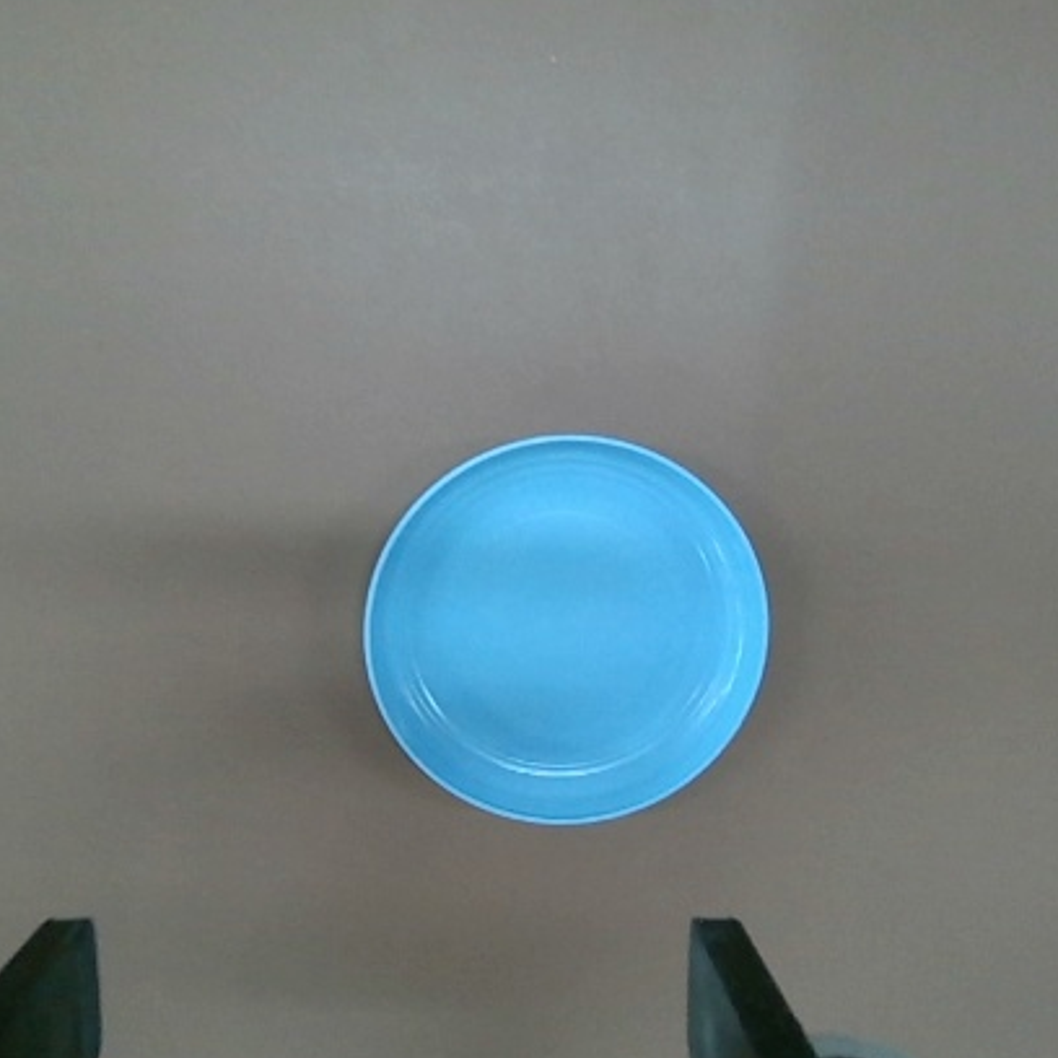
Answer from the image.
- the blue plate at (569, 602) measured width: 19.5 cm.
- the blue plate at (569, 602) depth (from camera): 50.8 cm.
